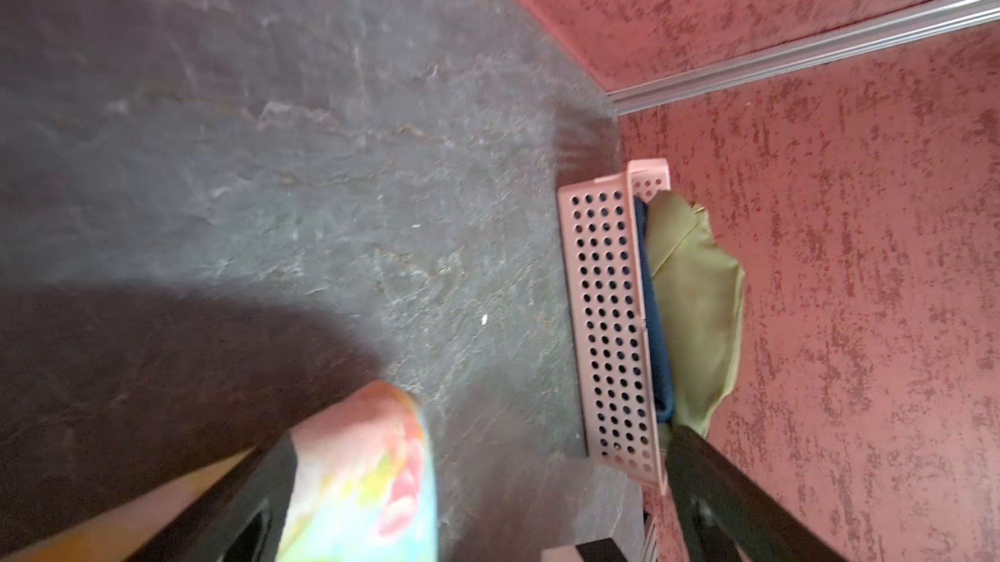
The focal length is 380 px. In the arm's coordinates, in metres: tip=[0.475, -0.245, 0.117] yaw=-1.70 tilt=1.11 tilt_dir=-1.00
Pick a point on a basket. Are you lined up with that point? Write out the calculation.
Basket: pixel (598, 228)
Going straight down, the gripper lands at: (253, 388)
Offset right in the image ≈ 0.317 m
Offset up in the image ≈ 0.101 m
Image right, in the arm's axes = (cos(yaw), sin(yaw)) = (cos(-1.70), sin(-1.70)) = (-0.129, -0.992)
Image up, in the arm's axes = (-sin(yaw), cos(yaw)) = (0.992, -0.129)
Move = offset right × image right + offset up × image up = 0.317 × (-0.129, -0.992) + 0.101 × (0.992, -0.129) = (0.059, -0.327) m
New position = tip + move = (0.475, -0.245) + (0.059, -0.327) = (0.534, -0.572) m
Distance to move = √(0.059² + (-0.327)²) = 0.332 m
Lined up (within 0.02 m)? 0.332 ≥ 0.02, so no
